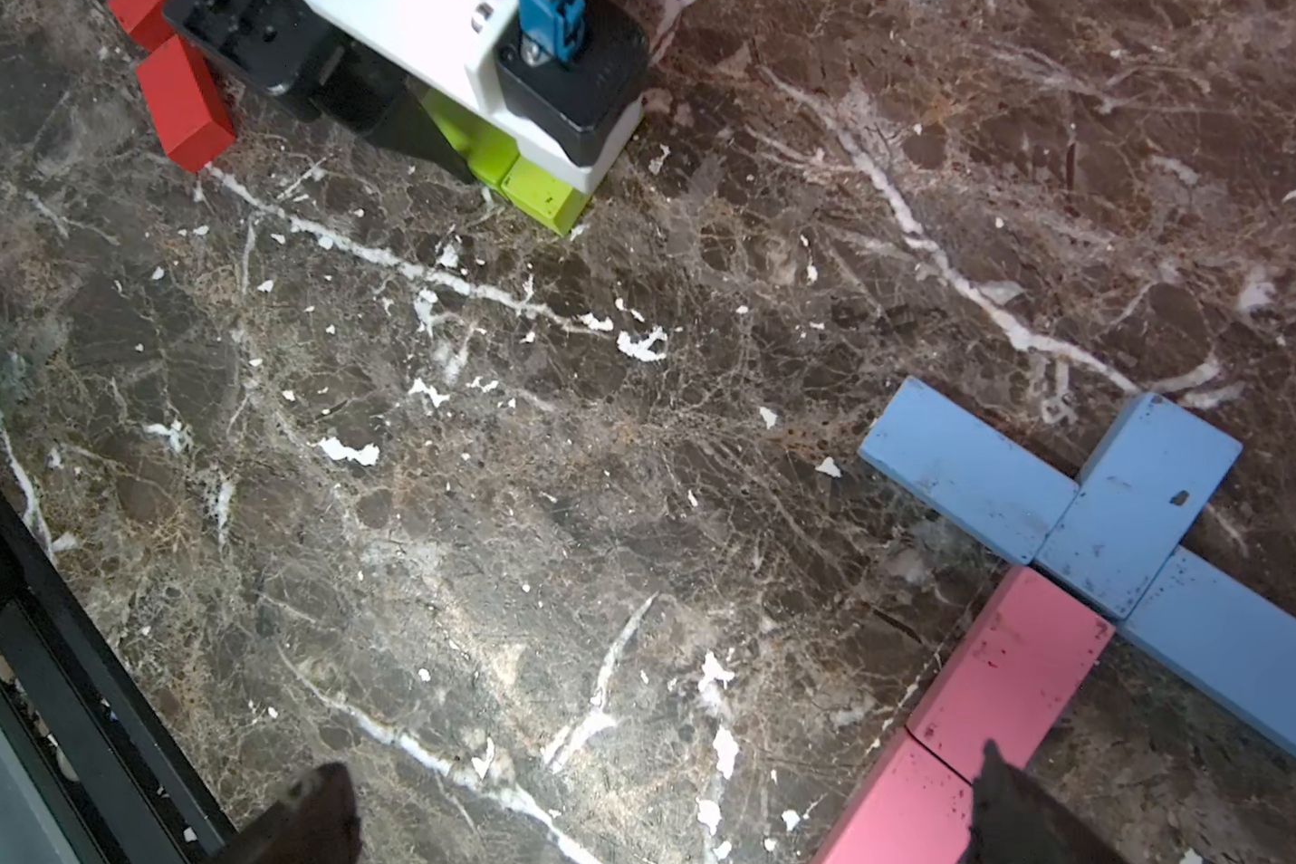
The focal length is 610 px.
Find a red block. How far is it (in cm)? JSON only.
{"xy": [180, 91], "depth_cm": 30.7}
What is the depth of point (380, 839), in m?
0.235
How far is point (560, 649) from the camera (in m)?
0.232
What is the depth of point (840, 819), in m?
0.198
